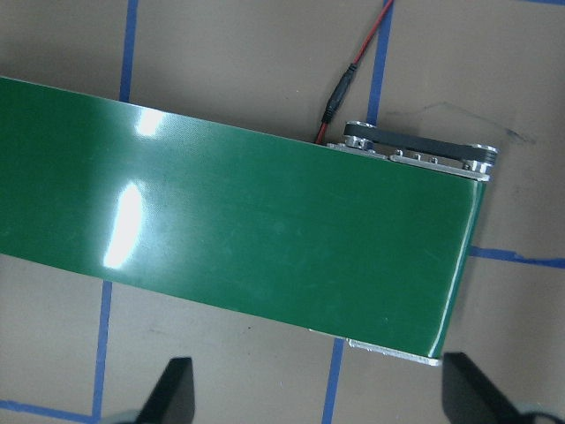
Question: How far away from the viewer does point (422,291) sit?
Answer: Around 13.2 inches

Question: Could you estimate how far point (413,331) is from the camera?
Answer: Around 13.3 inches

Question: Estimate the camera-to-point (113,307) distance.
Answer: Around 16.9 inches

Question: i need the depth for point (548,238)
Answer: Around 15.4 inches

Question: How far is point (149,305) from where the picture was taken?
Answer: Around 16.8 inches

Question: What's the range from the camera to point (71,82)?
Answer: Around 16.0 inches

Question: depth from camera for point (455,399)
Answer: Around 5.3 inches

